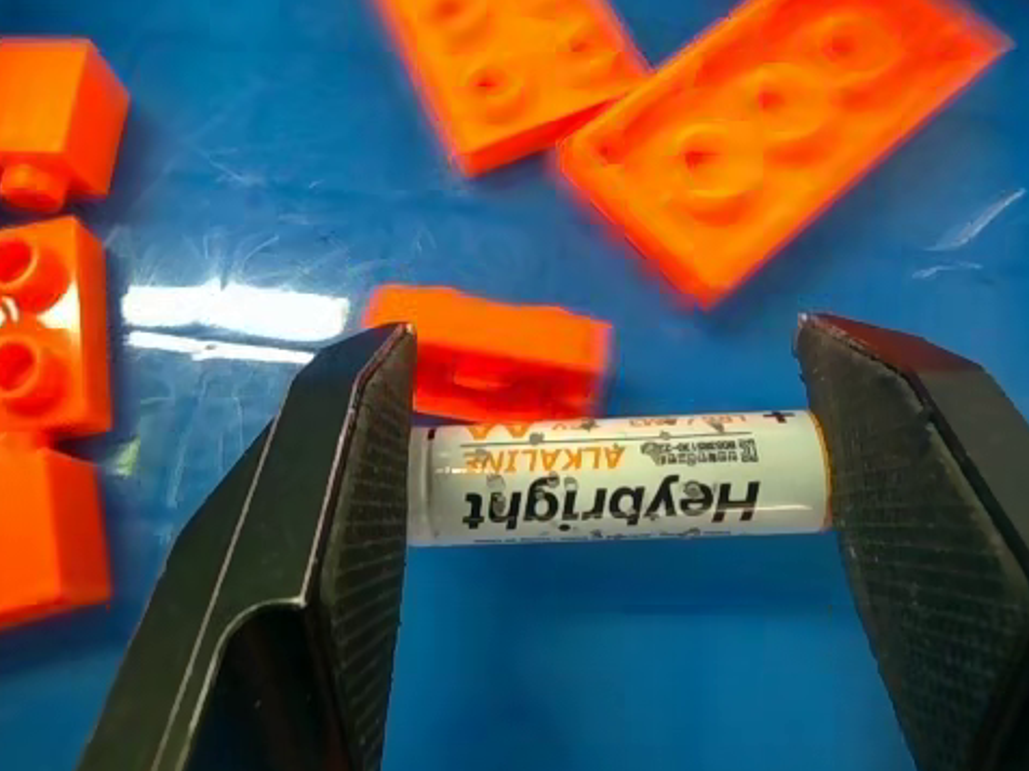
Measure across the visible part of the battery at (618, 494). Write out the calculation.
True span ~ 1.4 cm
Endpoints: (616, 420), (620, 539)
Apparent span = sqrt((620 - 616)**2 + (539 - 420)**2) = 119 px
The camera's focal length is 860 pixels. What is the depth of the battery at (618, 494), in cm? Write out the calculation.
Distance = focal length * true span / apparent span = 860 * 1.4 / 119 = 10.1 cm
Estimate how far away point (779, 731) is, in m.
0.110
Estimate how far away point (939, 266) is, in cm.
13.4
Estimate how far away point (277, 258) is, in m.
0.135
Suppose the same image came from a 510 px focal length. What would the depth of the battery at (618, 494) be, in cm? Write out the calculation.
Distance = focal length * true span / apparent span = 510 * 1.4 / 119 = 6.0 cm
